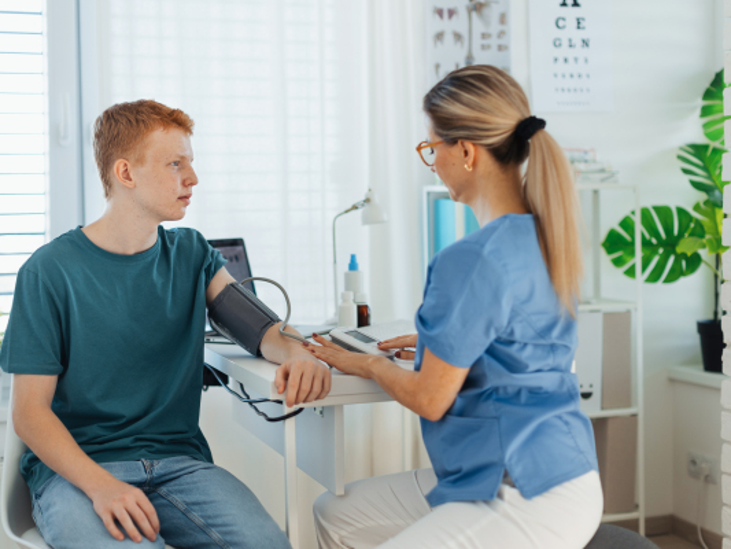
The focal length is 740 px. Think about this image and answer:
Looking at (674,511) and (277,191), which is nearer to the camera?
(277,191)

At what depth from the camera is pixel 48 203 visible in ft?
7.39

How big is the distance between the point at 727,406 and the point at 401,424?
100 cm

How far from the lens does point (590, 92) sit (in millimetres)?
2680

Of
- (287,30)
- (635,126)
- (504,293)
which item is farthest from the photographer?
(635,126)

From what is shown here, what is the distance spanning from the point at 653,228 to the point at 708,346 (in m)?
0.46

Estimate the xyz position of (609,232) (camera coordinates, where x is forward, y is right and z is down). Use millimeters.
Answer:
(2636, 865, -148)

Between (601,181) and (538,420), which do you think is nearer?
(538,420)

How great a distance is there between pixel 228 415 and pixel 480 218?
1309mm

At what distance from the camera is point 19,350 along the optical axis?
131 cm

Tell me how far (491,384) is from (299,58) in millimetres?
1520

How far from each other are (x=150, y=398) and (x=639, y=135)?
82.0 inches

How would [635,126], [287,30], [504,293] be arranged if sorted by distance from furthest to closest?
1. [635,126]
2. [287,30]
3. [504,293]

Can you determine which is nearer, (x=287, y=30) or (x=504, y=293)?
(x=504, y=293)

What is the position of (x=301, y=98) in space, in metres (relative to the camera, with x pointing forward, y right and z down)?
(2.35, -0.21, -0.56)

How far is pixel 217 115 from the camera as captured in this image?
2274mm

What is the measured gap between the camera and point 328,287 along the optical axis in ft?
7.84

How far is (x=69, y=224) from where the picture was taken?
2.27 m

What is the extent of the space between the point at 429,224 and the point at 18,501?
1.51 meters

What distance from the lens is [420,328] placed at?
3.86 ft

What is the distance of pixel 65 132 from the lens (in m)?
2.23

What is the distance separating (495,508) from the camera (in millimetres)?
1110

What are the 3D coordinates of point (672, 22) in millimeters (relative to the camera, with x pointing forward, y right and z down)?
(2765, 1139, -934)
